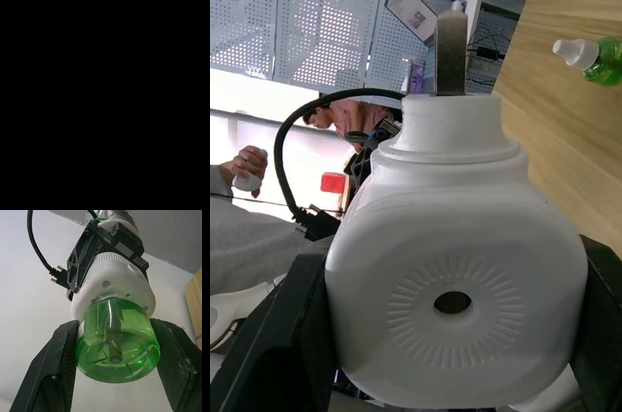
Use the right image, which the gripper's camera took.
- real length of the white cap at pixel (578, 52): 4.3 centimetres.
- the white cap at pixel (578, 52) camera distance: 33.4 centimetres.
